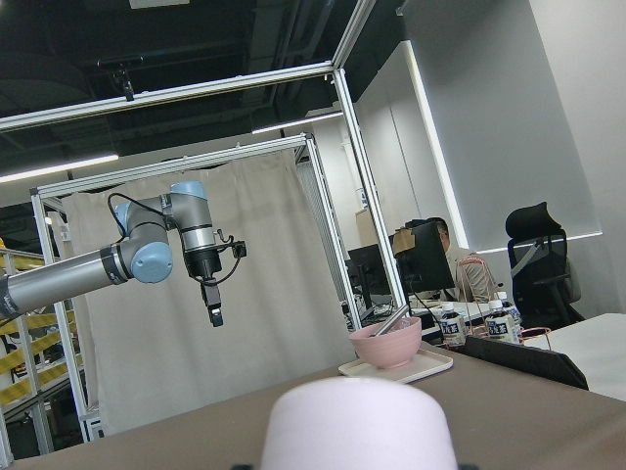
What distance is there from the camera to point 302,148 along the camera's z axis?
2123 mm

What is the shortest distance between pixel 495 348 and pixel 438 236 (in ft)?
3.857

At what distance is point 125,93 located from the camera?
4.362 ft

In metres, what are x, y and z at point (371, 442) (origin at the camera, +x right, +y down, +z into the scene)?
(0.015, 0.054, 0.118)

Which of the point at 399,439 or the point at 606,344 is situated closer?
the point at 399,439

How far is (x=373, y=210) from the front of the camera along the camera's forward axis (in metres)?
1.422

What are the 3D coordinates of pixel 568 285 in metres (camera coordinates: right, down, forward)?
(1.637, 0.333, 2.906)

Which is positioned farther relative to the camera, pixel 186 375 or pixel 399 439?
pixel 186 375

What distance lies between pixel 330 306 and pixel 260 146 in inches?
30.77

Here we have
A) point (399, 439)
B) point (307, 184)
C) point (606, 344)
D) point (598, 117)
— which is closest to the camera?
point (399, 439)

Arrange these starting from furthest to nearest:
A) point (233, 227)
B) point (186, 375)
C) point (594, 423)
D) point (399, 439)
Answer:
1. point (233, 227)
2. point (186, 375)
3. point (594, 423)
4. point (399, 439)

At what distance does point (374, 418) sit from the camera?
123 millimetres

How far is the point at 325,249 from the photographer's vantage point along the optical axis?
2094 millimetres

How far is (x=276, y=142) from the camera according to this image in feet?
6.703

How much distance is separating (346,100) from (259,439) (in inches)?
40.63

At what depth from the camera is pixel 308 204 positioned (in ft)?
6.734

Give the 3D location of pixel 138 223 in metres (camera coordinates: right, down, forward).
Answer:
(-0.342, -0.019, 0.881)

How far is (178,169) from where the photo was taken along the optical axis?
1.955m

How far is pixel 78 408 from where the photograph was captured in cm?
178.9

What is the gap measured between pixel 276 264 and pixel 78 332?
0.876 m

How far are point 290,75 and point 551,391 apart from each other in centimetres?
113.2

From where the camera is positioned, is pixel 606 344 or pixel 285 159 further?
pixel 285 159

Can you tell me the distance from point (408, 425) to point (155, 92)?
1.408m
